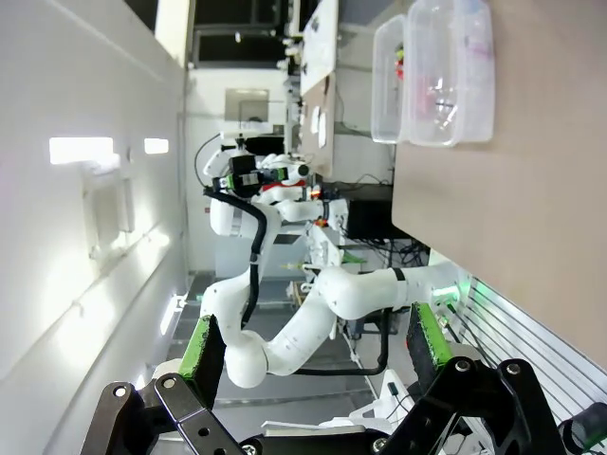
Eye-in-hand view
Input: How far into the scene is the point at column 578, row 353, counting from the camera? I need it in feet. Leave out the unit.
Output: 1.6
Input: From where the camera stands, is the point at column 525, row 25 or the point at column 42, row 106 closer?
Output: point at column 525, row 25
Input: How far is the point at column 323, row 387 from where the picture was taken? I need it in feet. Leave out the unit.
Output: 13.8
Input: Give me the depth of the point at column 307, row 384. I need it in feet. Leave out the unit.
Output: 13.9
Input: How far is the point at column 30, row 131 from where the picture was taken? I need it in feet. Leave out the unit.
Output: 6.1
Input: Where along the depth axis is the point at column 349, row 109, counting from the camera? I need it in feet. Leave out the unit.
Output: 9.6
